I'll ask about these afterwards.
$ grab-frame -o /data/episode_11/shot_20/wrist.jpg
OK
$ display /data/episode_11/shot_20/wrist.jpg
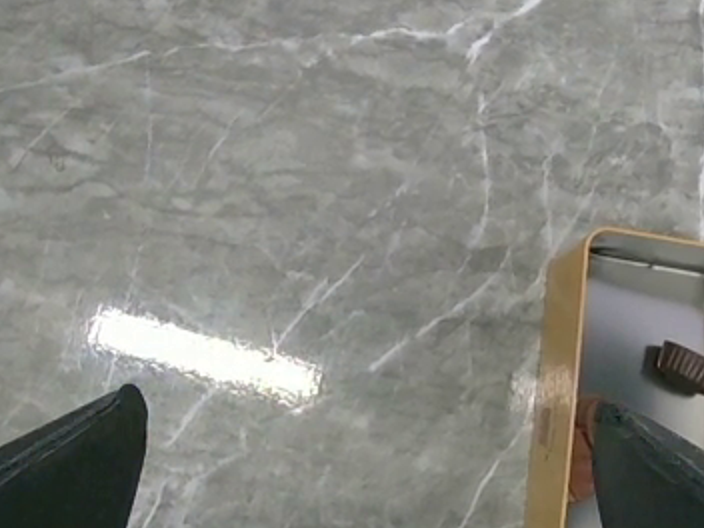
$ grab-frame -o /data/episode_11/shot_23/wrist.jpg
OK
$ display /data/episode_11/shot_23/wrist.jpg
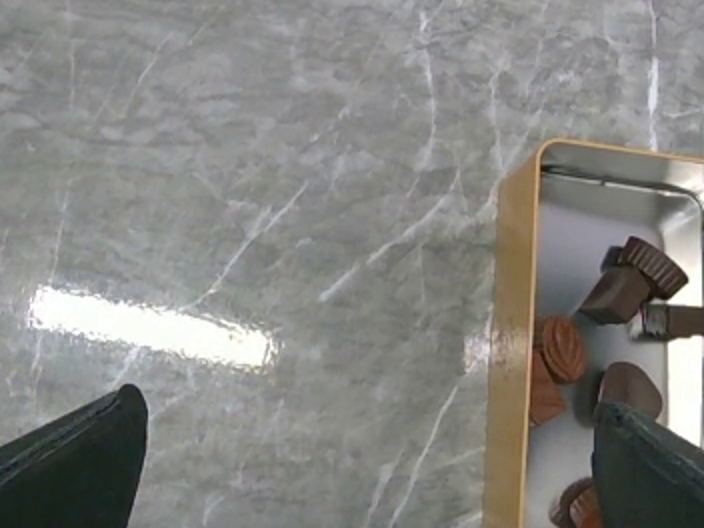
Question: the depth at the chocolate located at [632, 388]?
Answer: ~36.8 cm

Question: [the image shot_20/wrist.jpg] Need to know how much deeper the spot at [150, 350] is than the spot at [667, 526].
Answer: ~27.6 cm

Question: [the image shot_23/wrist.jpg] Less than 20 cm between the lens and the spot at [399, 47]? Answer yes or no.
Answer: No

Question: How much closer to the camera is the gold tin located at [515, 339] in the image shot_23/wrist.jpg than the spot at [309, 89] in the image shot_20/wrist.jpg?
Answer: 6.1 cm

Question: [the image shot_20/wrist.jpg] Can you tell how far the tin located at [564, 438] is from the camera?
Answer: ~35.0 cm

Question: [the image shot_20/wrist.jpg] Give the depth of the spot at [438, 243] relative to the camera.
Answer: ~40.5 cm

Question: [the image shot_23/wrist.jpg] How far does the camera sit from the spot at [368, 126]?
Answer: ~39.6 cm

